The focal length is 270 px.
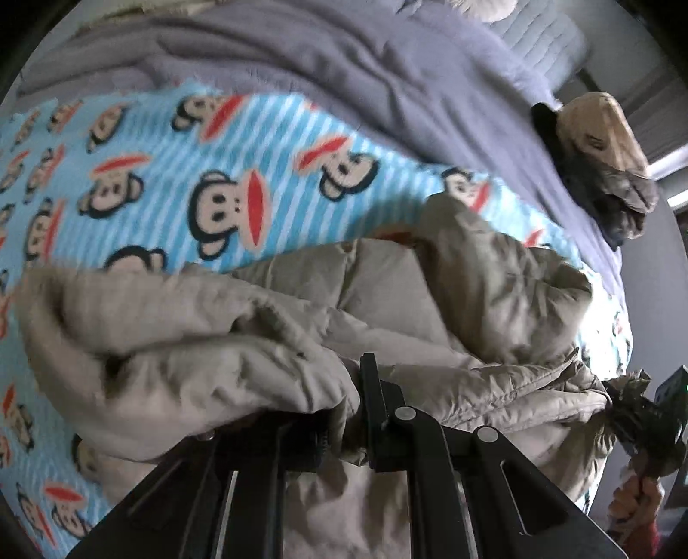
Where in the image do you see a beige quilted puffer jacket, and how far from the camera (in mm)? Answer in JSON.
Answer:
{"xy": [388, 310], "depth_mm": 175}

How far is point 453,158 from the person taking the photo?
26.5 centimetres

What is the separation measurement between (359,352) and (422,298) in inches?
2.59

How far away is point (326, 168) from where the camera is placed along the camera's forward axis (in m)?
0.214

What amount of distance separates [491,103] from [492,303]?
0.443m

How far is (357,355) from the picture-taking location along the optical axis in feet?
0.507

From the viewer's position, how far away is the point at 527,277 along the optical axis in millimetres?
213

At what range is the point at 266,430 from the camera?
0.070 m

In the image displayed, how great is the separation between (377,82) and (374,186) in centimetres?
16.2

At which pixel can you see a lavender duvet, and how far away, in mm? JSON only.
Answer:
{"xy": [345, 64], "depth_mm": 238}

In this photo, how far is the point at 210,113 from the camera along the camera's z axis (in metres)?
0.178

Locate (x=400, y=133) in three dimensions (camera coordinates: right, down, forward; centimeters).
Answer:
(6.0, -17.9, 25.6)

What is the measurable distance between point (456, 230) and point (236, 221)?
0.559 feet

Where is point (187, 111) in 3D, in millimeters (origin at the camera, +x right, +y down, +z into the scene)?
(-149, -170, 171)

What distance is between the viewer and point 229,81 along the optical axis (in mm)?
203

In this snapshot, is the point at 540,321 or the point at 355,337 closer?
the point at 355,337

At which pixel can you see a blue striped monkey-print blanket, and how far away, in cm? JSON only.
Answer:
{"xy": [181, 181], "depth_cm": 17.4}

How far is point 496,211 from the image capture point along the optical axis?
266 millimetres

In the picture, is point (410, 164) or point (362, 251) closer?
point (362, 251)

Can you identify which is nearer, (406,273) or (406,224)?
(406,273)
